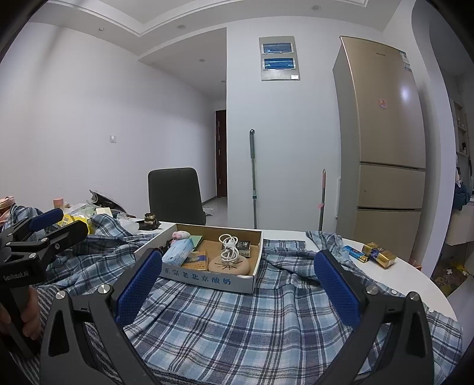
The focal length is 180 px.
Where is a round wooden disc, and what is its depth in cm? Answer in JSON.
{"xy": [240, 268], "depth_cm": 32.0}
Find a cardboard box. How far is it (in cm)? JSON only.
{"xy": [229, 282], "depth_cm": 27.3}
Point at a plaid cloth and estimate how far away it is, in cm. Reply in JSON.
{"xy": [282, 333], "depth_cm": 18.3}
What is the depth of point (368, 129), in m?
0.737
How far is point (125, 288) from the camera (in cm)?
6.5
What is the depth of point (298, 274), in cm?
30.2
